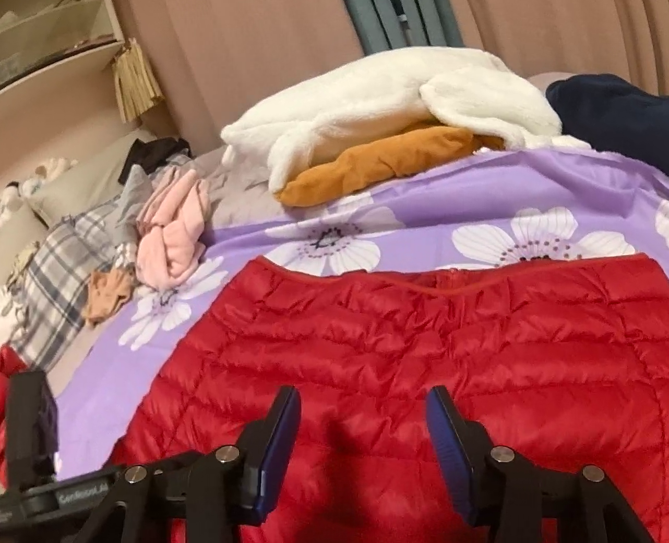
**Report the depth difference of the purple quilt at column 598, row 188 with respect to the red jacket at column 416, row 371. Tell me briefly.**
Roughly 0.138 m farther from the camera.

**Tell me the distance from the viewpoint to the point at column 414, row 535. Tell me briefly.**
That's 0.089 m.

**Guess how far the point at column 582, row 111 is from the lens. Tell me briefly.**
I'd say 0.321 m.

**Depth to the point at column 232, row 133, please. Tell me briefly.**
About 0.519 m from the camera.

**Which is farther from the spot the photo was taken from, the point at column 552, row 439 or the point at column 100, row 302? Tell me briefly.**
The point at column 100, row 302 is farther.

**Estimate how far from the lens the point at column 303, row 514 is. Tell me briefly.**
It's 0.115 m away.

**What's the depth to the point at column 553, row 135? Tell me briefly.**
Its depth is about 0.365 m.

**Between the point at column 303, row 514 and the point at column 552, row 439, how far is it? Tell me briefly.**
Around 0.114 m, point to point.

